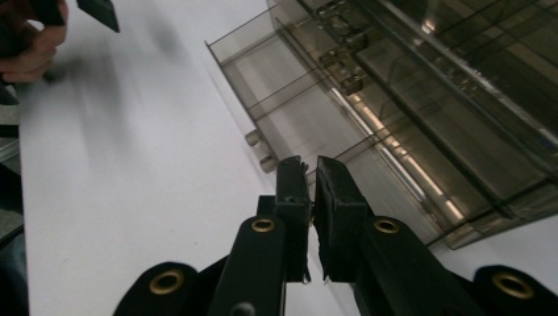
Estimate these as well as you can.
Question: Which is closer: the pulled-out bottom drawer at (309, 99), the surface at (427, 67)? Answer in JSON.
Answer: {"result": "surface at (427, 67)"}

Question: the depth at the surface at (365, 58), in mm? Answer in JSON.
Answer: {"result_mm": 153}

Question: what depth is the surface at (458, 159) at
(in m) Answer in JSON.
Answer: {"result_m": 0.124}

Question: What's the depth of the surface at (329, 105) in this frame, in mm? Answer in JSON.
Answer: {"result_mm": 229}

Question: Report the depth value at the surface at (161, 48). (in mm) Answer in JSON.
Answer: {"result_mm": 305}

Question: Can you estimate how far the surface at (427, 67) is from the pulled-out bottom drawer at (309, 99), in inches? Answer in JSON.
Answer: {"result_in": 5.0}

